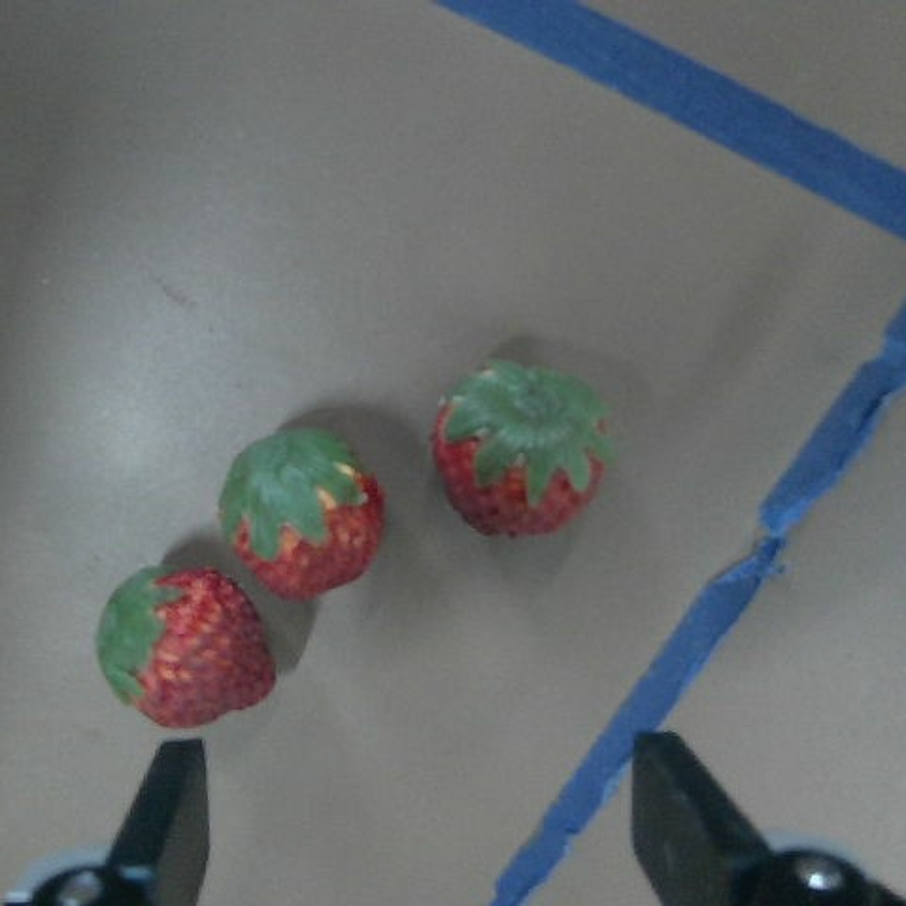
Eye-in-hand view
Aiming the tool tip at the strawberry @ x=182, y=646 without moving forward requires 44 millimeters left and 21 millimeters up.
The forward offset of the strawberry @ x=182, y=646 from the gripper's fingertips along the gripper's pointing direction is 9 millimeters.
